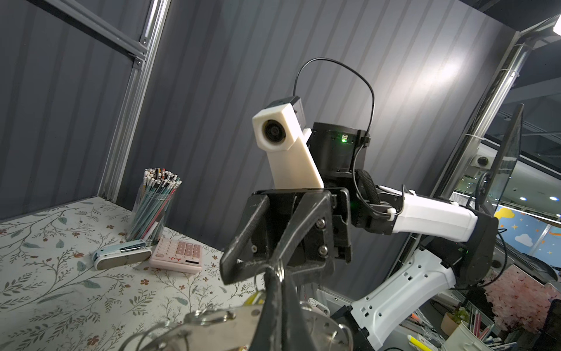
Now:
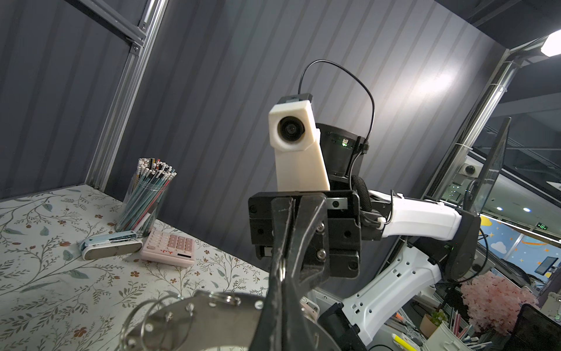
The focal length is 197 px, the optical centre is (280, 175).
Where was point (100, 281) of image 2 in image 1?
[112, 290]
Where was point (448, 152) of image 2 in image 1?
[458, 144]
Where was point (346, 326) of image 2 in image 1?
[355, 329]
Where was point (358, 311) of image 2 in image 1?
[367, 314]
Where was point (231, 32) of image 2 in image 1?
[229, 39]
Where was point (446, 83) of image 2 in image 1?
[452, 72]
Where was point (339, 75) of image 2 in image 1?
[340, 71]
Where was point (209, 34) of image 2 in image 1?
[208, 42]
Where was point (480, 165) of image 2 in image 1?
[493, 155]
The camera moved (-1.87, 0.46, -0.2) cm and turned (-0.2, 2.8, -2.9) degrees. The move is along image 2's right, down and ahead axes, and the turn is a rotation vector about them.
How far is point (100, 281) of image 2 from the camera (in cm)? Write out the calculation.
Match in image 1: (112, 290)
Lens distortion: small, but non-square pixels can throw off triangulation
Depth ≈ 37.9 cm
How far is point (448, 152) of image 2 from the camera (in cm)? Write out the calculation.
Match in image 1: (458, 144)
Lens distortion: small
Corrected for the turn = (458, 144) rotated by (0.2, -2.8, 2.9) degrees = (443, 153)
Shift in x = 443 − 448 = -5 px, too small to triangulate
Depth ≈ 64.2 cm
